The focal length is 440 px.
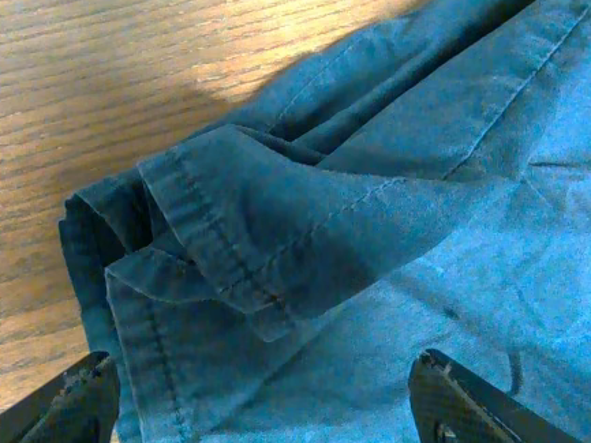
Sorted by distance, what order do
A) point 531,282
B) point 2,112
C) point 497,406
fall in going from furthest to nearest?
point 531,282
point 2,112
point 497,406

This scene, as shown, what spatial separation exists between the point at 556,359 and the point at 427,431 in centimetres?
12.7

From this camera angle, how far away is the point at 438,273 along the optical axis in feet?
0.586

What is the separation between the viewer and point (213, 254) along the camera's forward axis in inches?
4.86

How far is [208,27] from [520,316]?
0.181m

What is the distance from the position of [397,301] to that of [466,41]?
0.125m

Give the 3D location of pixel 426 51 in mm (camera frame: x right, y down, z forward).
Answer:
(59, -77, 203)

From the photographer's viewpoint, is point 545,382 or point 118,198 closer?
point 118,198

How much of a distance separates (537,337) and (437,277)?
50 mm

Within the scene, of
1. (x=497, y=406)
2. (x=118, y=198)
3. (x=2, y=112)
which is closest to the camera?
(x=497, y=406)

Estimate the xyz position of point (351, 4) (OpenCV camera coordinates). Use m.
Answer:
(0.026, -0.103, 0.211)

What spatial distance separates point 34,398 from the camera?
68 millimetres

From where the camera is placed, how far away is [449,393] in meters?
0.078

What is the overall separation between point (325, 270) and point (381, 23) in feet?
0.446

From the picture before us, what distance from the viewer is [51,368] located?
0.154m

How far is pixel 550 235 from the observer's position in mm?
190

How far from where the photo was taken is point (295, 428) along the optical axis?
15.8 centimetres

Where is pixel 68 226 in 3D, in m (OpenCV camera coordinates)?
(-0.082, 0.002, 0.154)

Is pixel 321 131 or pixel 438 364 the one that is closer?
pixel 438 364

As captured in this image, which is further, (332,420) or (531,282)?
(531,282)

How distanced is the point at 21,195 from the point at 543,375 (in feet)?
0.718

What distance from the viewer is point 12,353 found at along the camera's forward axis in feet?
0.500

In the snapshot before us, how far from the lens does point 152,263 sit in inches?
5.21
